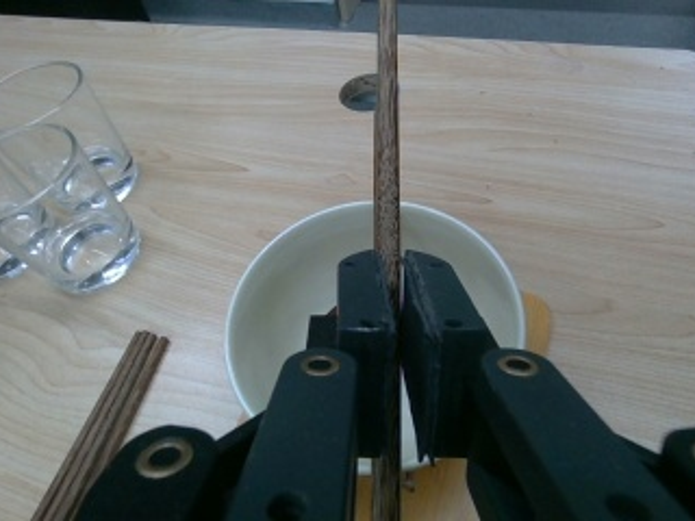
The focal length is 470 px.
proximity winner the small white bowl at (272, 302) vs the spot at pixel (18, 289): the small white bowl at (272, 302)
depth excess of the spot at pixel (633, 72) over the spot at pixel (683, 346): 4.7 inches
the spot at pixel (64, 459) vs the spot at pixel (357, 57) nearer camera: the spot at pixel (64, 459)
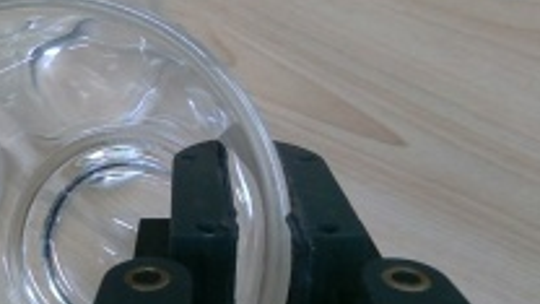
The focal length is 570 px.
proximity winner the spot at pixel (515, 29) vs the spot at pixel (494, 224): the spot at pixel (494, 224)
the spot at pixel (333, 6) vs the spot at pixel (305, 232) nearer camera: the spot at pixel (305, 232)
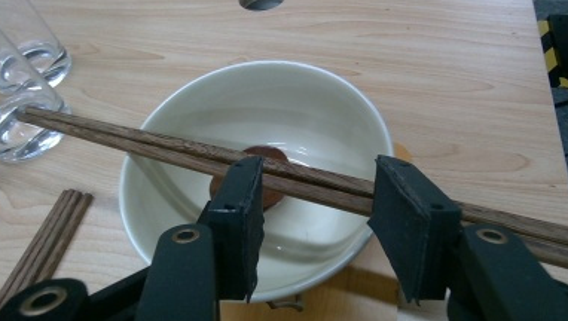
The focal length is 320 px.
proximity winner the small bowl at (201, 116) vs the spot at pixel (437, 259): the spot at pixel (437, 259)
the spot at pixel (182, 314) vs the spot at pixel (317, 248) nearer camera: the spot at pixel (182, 314)
